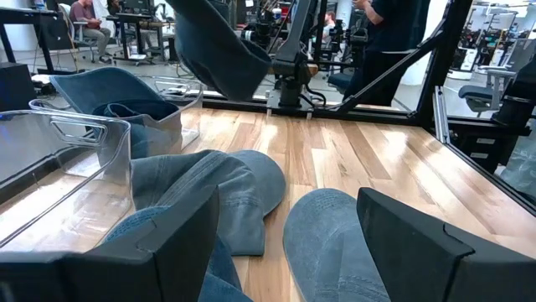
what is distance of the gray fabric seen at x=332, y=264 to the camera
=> 215 millimeters
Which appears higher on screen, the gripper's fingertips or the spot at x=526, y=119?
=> the spot at x=526, y=119
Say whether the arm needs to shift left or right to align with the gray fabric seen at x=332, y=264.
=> right
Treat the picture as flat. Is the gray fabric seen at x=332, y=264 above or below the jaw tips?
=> below
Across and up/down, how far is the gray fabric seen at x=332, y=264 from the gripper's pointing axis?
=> right by 39 millimeters; down by 101 millimeters
